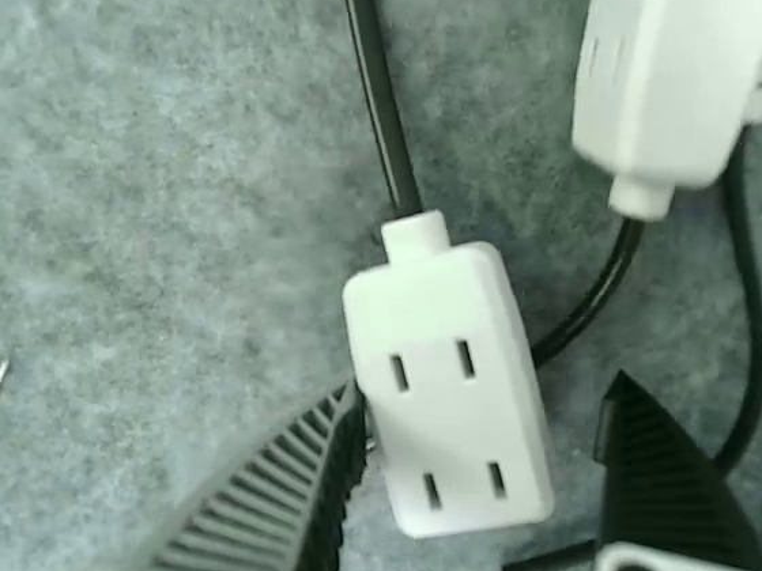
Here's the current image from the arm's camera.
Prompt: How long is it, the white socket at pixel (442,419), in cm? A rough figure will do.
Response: 5

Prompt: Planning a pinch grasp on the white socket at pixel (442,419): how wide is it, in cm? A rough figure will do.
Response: 3

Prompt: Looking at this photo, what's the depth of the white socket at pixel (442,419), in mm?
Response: 99

